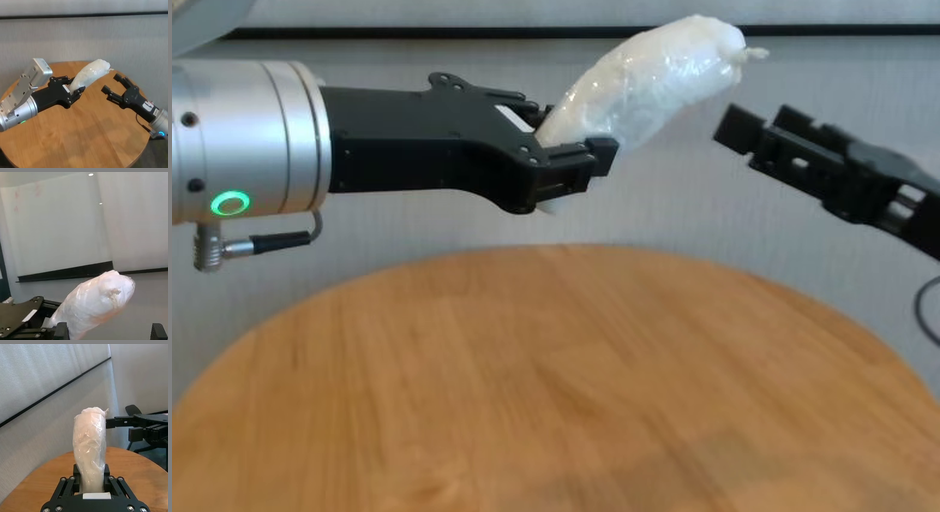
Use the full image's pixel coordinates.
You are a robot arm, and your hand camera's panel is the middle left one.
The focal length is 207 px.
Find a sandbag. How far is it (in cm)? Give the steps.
Location: (95, 301)
Edges: (77, 286), (103, 321)
Apparent span = √((103 - 77)² + (321 - 286)²) = 44 px
Real span ≈ 4.5 cm
Distance = focal length · real span / apparent span = 207 · 4.5 / 44 = 21.2 cm
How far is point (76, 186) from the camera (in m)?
0.934
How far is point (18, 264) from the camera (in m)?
1.877
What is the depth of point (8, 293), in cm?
230.8
